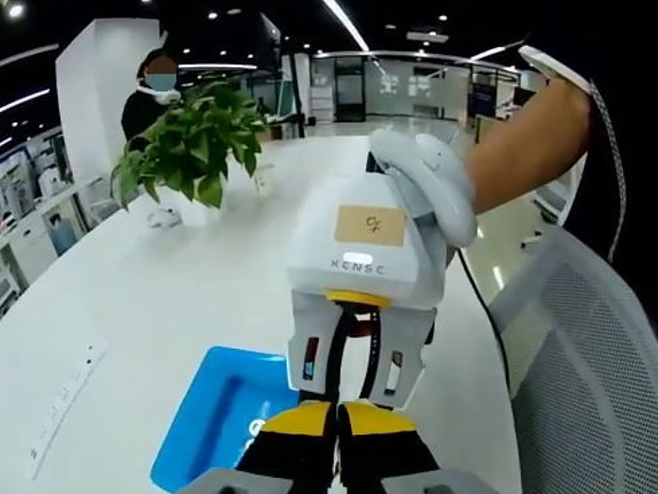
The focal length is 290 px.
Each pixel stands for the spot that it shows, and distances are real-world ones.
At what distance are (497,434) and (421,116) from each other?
6610mm

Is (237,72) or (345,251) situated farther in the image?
(237,72)

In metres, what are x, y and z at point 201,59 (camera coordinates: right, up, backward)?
(-2.615, 3.928, -4.499)

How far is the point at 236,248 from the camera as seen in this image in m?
0.563

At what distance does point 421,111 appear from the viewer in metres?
5.696

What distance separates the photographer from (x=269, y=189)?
81.5 cm

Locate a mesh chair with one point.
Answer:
[600, 396]

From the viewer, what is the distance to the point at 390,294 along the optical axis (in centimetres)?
9.9

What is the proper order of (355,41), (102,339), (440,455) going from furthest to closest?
(355,41), (102,339), (440,455)

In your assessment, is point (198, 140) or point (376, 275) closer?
point (376, 275)

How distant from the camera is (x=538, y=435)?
0.207 meters

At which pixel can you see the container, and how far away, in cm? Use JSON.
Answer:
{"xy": [220, 416], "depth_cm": 24.9}

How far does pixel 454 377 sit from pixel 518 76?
23.243 feet

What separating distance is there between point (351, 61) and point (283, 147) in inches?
217.24

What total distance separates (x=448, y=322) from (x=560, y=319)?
0.157m

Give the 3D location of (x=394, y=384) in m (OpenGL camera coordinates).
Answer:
(0.038, -0.079, -0.148)

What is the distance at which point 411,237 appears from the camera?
0.326 feet

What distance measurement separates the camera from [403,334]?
5.99 inches

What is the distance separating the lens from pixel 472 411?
23.6 cm
